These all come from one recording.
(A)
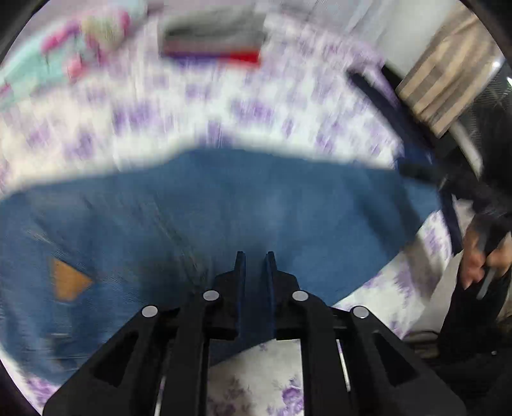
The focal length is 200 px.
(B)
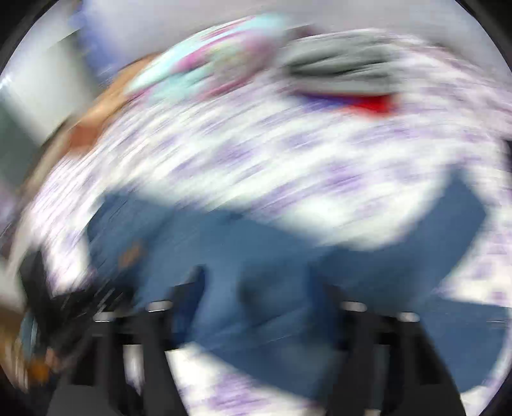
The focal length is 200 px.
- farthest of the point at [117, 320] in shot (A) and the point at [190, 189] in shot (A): The point at [190, 189] in shot (A).
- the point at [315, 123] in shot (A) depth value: 0.28m.
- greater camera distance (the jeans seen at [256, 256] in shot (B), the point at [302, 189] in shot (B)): The point at [302, 189] in shot (B).
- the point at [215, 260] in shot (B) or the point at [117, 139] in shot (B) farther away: The point at [117, 139] in shot (B).
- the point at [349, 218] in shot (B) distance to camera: 0.22m.
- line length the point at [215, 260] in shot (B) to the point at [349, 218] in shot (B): 0.16m.
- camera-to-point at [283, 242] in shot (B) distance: 0.22m.
